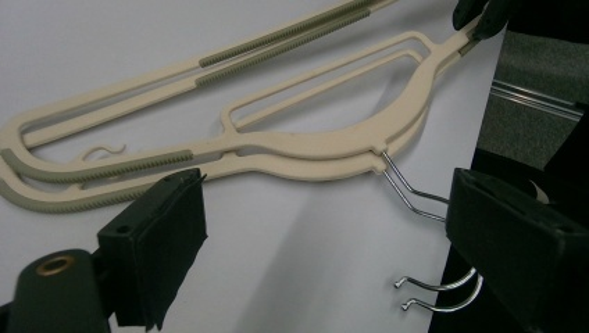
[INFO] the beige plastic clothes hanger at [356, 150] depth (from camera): 18.0 cm.
